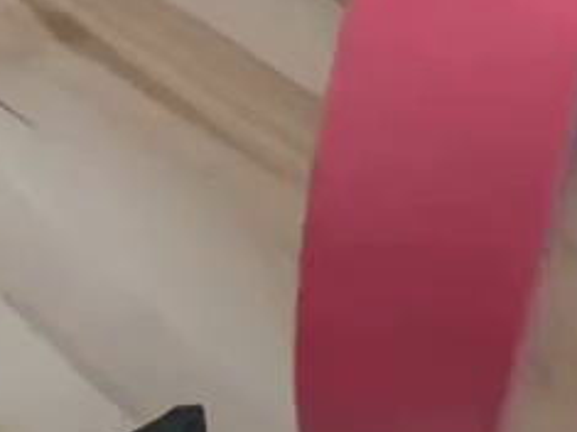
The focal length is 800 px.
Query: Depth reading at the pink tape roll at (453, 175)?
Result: ~7.8 cm.
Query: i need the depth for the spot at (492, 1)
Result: ~7.8 cm.
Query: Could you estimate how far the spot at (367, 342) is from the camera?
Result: ~8.6 cm.
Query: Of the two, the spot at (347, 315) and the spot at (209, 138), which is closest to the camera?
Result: The spot at (347, 315).
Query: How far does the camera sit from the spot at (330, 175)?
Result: ~8.3 cm.
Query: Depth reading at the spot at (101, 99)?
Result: ~22.6 cm.
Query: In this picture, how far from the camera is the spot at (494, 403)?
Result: ~8.5 cm.
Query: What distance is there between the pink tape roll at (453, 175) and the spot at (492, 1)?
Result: ~1.7 cm.
